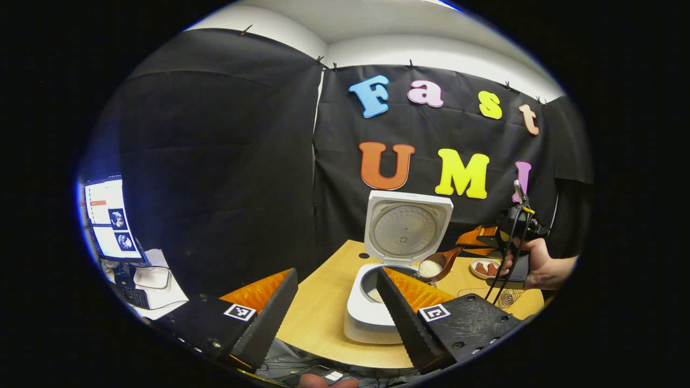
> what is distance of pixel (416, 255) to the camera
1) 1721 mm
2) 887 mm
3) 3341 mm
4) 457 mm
4) 457 mm
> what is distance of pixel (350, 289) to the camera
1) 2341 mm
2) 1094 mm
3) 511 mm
3) 511 mm
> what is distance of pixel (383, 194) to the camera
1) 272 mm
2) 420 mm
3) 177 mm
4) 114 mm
2) 420 mm
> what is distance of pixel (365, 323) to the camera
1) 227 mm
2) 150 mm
1) 227 mm
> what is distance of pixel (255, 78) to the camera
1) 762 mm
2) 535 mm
2) 535 mm
